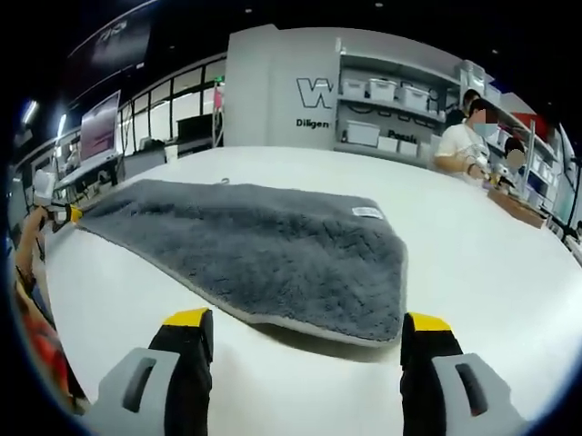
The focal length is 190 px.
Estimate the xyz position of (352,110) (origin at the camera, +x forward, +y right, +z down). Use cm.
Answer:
(220.0, 70.3, -157.8)

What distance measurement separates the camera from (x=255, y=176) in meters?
0.496

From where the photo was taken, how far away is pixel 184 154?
2173mm

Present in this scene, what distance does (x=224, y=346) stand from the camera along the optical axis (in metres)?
0.117

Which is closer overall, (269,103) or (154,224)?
(154,224)

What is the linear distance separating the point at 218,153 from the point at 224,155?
13.1 centimetres

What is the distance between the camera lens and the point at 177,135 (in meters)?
3.303

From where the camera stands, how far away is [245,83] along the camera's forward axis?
2129 millimetres

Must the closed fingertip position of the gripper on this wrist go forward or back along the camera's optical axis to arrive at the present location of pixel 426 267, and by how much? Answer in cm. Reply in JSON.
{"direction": "forward", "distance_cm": 7.6}

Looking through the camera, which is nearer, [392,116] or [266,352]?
[266,352]

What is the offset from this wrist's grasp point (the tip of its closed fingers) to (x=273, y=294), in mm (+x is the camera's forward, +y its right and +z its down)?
(22, -34, 1)

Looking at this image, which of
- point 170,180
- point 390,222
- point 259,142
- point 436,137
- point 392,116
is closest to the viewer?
point 390,222

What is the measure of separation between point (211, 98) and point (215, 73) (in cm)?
57.0

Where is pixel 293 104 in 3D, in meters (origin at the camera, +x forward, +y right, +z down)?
(2.328, -0.103, -1.739)

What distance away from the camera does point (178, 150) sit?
205.5 cm

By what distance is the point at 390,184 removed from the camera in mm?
514

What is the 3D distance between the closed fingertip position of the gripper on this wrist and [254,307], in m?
0.050

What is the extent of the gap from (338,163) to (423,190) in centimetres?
33.2

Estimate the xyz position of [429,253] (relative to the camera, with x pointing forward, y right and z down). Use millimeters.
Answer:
(228, 184, 39)

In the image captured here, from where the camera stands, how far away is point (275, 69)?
2.064 m

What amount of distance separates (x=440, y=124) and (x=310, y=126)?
1943 mm

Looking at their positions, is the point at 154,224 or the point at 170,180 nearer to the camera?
the point at 154,224

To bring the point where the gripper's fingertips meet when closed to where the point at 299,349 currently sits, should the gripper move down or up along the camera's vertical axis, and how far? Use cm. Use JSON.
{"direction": "down", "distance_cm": 3.6}

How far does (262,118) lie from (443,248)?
275.3 centimetres

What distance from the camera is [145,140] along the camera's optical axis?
6.654 feet

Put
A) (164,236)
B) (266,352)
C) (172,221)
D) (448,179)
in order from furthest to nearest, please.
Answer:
(448,179) > (172,221) > (164,236) > (266,352)

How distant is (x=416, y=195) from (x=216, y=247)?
0.488 meters
